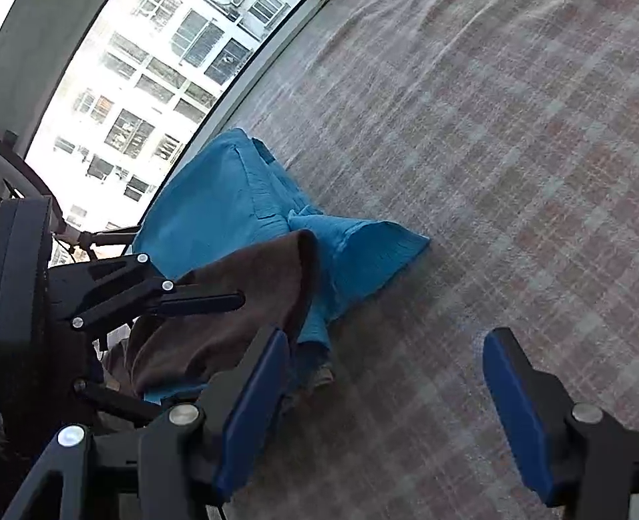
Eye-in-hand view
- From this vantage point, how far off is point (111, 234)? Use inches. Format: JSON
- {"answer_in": 23}
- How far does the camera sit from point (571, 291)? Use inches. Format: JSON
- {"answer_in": 7}
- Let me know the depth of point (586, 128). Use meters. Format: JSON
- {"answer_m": 0.21}
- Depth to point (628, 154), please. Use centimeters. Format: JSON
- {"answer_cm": 18}
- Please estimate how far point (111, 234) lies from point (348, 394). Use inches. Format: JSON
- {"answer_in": 19}
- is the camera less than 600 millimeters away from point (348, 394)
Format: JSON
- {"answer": true}
